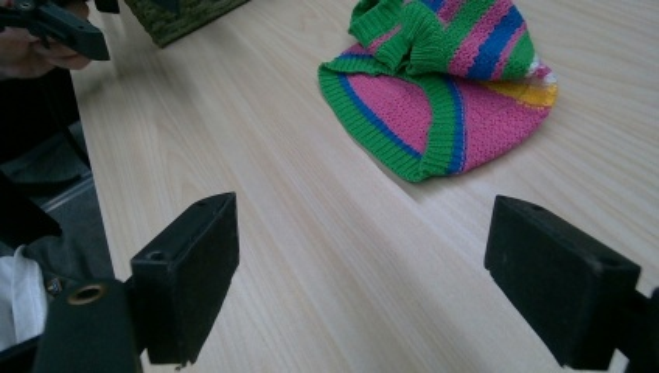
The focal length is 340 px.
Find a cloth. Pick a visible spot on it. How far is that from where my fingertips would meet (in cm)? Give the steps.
Where the fingertips would meet: at (355, 206), depth ≈ 11.2 cm
Cloth: at (440, 89), depth ≈ 24.7 cm
Ahead = object depth − fingertip depth = 24.7 − 11.2 = 13.5 cm
Right of the fingertips ≈ 7.3 cm
Down from the fingertips ≈ -7.8 cm
Straight-line distance = √(ahead² + right² + down²) = √(13.5² + 7.3² + (-7.8)²) = 17.2 cm
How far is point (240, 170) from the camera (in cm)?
25.9
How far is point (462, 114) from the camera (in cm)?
22.9
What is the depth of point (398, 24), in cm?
26.2
